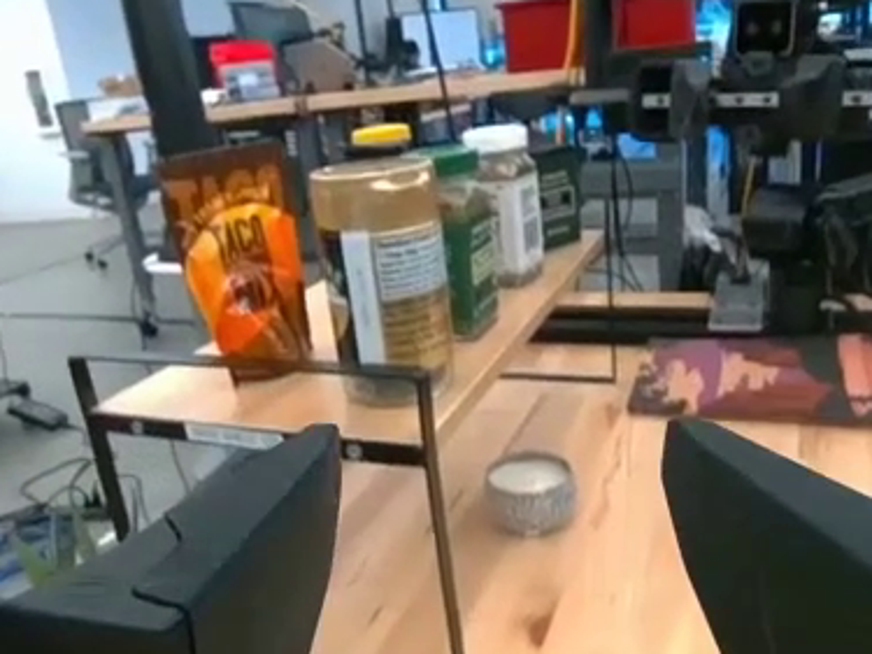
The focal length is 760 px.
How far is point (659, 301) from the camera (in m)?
0.912
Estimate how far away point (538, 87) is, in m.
2.188
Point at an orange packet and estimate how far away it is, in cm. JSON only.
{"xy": [231, 222], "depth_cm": 40.2}
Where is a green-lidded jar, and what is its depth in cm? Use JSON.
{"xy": [468, 217], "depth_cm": 41.4}
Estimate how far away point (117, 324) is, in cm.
358.6
